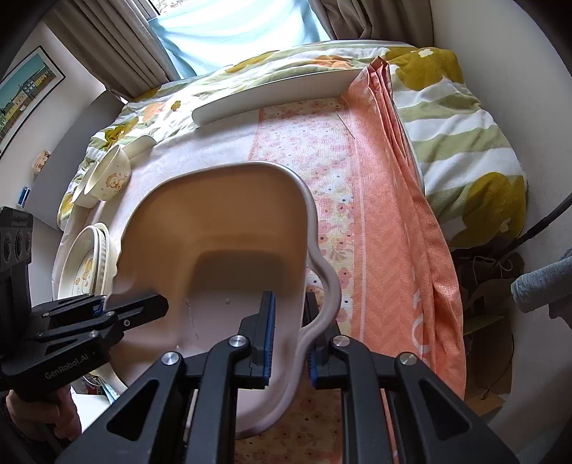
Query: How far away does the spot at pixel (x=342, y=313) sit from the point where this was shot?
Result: Somewhere near 13.5 centimeters.
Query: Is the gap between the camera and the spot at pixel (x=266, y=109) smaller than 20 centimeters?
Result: no
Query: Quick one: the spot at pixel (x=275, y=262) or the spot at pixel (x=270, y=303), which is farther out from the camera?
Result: Looks like the spot at pixel (x=275, y=262).
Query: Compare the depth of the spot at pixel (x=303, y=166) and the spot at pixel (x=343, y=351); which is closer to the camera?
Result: Looks like the spot at pixel (x=343, y=351).
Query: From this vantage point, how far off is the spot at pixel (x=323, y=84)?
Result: Estimated at 21.5 centimeters.
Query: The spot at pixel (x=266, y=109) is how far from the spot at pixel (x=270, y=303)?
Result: They're about 25.2 centimeters apart.
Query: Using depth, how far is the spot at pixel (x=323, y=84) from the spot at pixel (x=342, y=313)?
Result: Straight line: 25.5 centimeters.
